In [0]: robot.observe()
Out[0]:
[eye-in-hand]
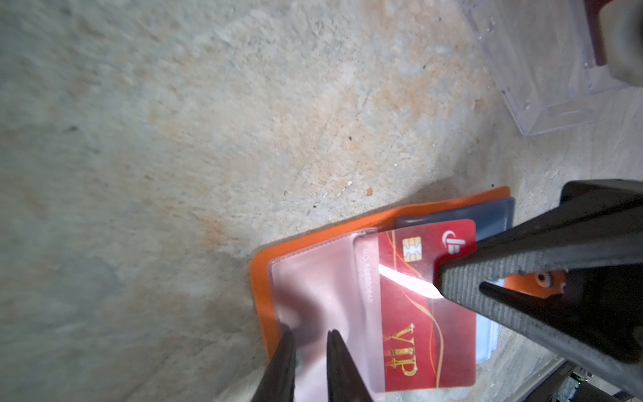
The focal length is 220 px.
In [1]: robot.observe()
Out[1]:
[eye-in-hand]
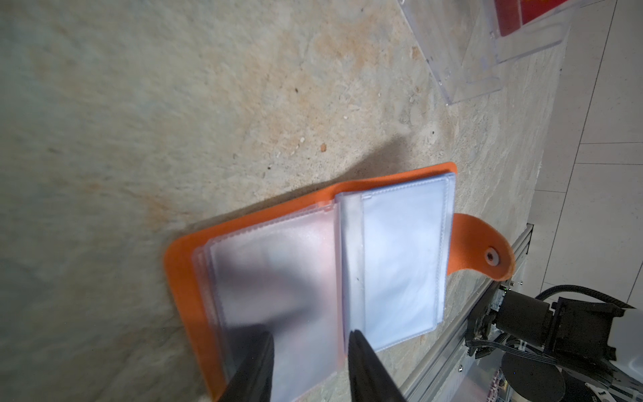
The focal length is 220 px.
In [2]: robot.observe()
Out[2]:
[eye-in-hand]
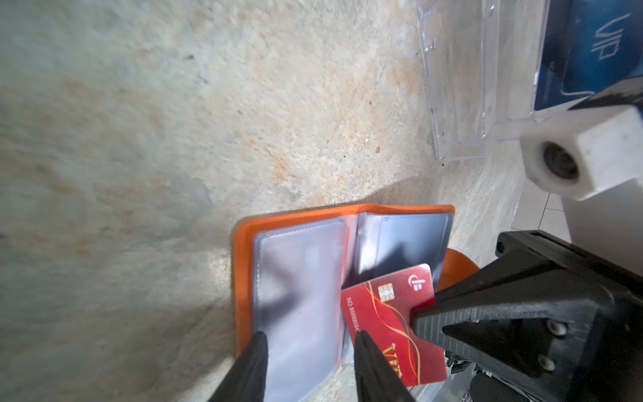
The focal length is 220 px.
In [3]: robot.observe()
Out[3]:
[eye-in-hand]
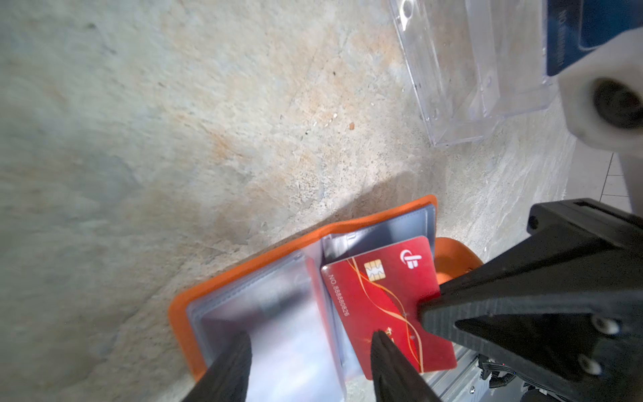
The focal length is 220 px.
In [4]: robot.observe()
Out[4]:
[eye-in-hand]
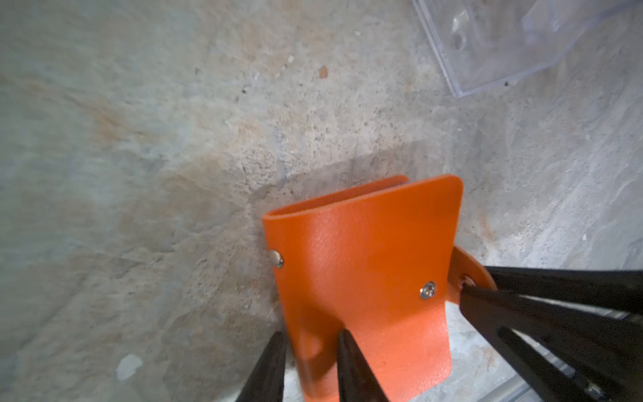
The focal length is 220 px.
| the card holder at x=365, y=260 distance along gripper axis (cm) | 0.6 |
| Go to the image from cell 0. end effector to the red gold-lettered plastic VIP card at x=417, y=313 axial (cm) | 1.5 |
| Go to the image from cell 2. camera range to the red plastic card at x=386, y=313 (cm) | 13.3 |
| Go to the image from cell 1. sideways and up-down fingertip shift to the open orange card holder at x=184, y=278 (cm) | 4.0 left, then 3.7 up |
